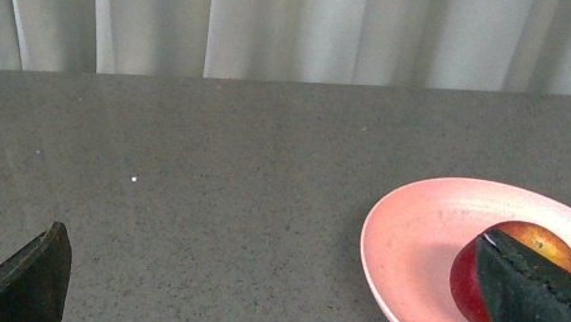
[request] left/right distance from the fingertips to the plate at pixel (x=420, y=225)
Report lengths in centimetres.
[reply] 17.3 cm right
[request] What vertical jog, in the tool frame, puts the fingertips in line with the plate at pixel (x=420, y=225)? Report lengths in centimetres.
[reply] 22.9 cm down
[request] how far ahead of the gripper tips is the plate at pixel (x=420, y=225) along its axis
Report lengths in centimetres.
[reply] 28.1 cm
